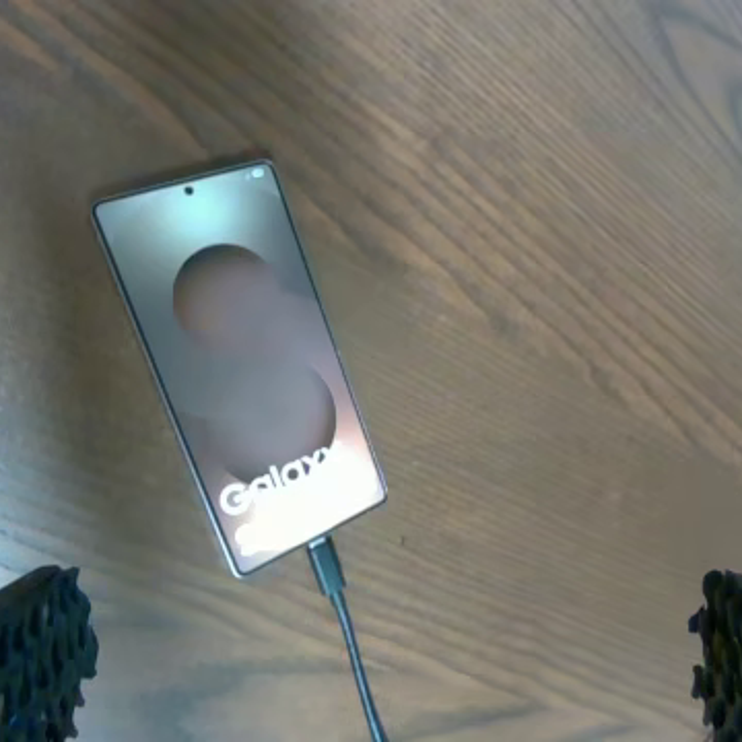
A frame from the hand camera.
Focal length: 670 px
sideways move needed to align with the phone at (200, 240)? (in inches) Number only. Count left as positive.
+3.3
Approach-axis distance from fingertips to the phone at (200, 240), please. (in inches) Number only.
7.7
